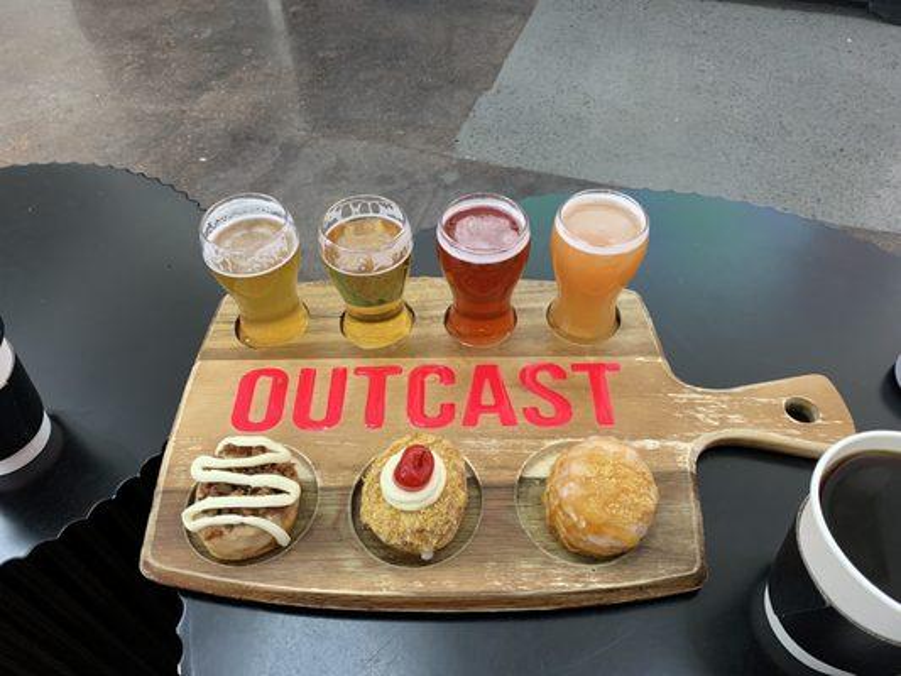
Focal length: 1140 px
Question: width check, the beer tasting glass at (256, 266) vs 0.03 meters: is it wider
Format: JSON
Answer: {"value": true}

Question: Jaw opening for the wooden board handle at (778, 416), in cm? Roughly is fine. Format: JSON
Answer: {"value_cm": 4}

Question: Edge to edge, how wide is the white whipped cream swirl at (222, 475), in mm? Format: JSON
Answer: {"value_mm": 62}

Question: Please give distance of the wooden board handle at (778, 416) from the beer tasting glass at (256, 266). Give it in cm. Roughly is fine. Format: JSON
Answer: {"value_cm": 32}

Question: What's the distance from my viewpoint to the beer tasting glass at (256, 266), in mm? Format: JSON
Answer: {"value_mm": 679}

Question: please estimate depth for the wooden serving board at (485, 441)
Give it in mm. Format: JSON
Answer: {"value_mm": 658}

